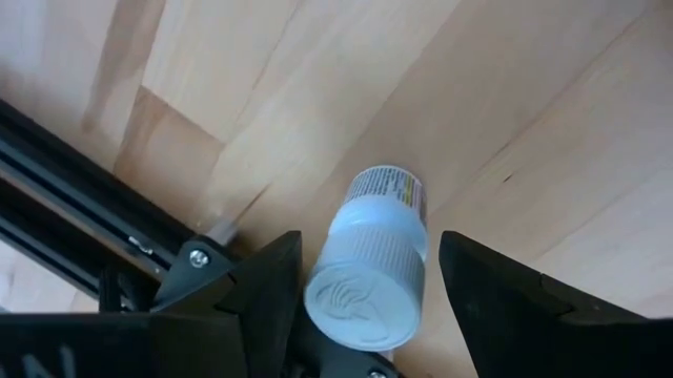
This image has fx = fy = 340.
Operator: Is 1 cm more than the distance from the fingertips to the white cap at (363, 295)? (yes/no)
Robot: No
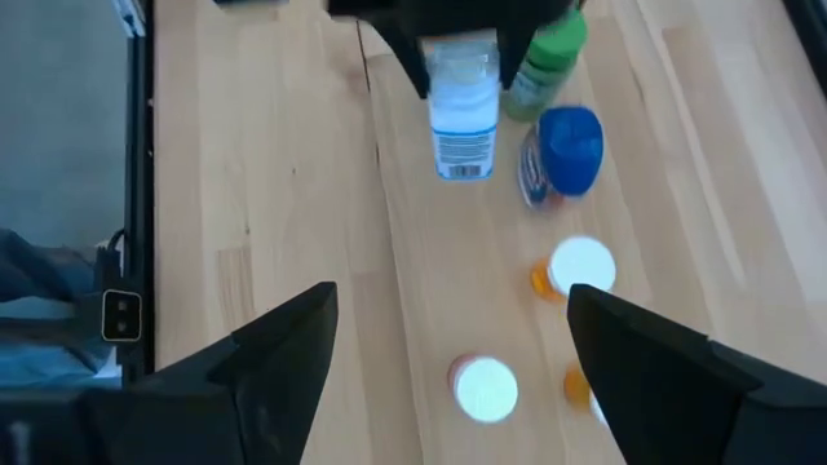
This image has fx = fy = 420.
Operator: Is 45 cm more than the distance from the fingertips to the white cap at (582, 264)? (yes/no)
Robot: Yes
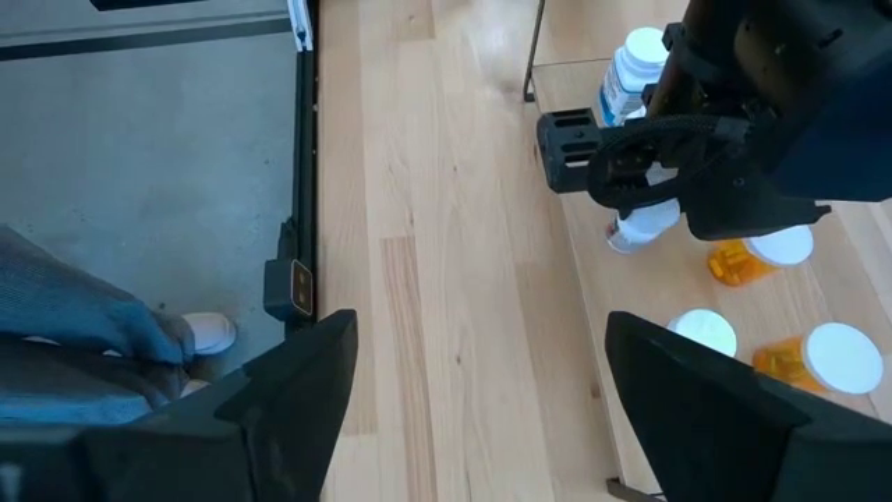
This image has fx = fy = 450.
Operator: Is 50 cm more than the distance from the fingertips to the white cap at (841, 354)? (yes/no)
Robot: Yes
